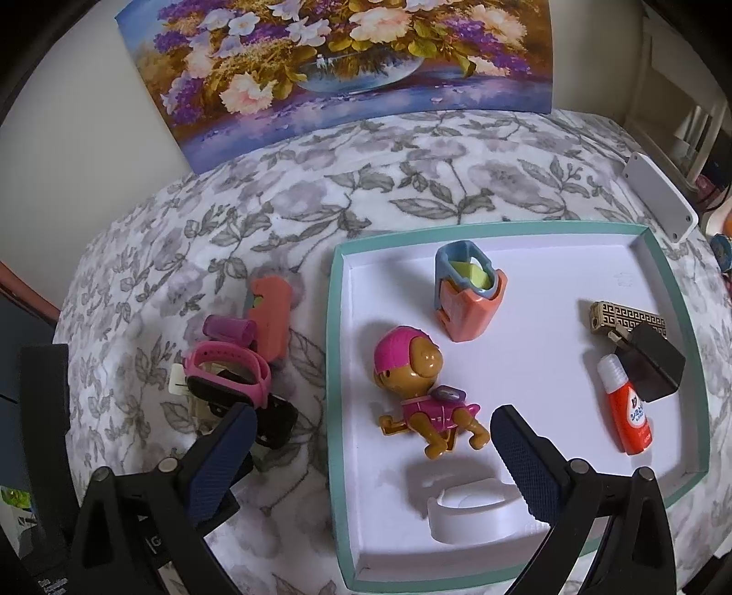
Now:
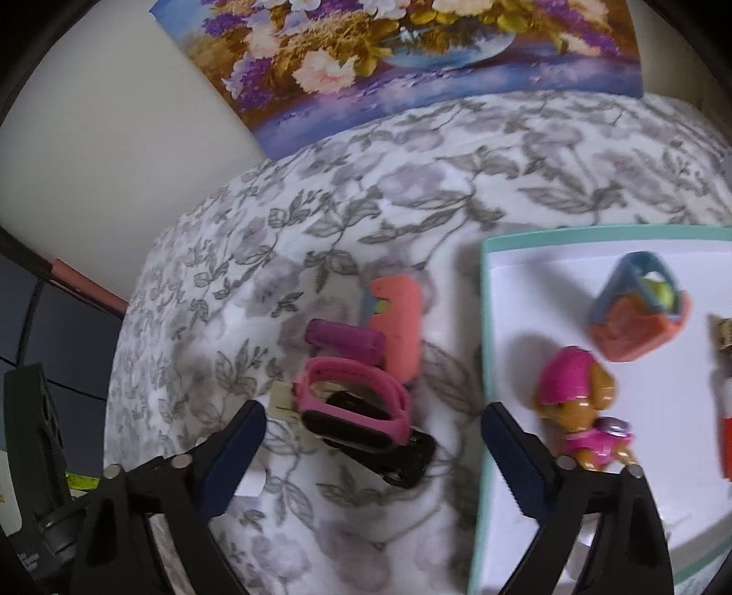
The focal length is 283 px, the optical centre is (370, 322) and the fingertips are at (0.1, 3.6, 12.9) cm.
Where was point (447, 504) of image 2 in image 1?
[313, 468]
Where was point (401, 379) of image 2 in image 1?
[268, 358]
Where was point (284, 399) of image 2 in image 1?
[180, 376]
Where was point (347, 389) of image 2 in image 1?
[227, 368]
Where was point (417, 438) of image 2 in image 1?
[277, 403]
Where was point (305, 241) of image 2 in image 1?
[210, 250]
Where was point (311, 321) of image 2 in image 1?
[208, 316]
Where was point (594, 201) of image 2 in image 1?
[460, 207]
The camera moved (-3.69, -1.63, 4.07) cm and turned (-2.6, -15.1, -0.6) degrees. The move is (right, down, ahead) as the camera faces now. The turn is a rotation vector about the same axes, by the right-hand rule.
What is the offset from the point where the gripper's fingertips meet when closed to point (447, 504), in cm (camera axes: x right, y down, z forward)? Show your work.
Match in image 1: (313, 468)
Lens distortion: too large to triangulate
Estimated depth ~ 13.4 cm
Right of the camera ~ 4.4 cm
Down from the camera ~ 10.5 cm
From the fingertips = (right, down, depth) - fingertips = (4.4, 10.5, 13.4) - (0.1, 3.6, 12.9) = (4.3, 6.9, 0.5) cm
Would closing now pinch that exact spot? no
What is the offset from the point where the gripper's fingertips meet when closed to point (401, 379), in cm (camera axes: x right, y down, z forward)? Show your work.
Match in image 1: (268, 358)
Lens distortion: too large to triangulate
Estimated depth ~ 15.6 cm
Right of the camera = (x - centre x) * depth / focal length = (401 - 370) * 15.6 / 283 = 1.7 cm
Down from the camera = (y - centre y) * depth / focal length = (379 - 322) * 15.6 / 283 = 3.1 cm
From the fingertips = (right, down, depth) - fingertips = (1.7, 3.1, 15.6) - (0.1, 3.6, 12.9) = (1.6, -0.5, 2.7) cm
Would closing now pinch that exact spot? no
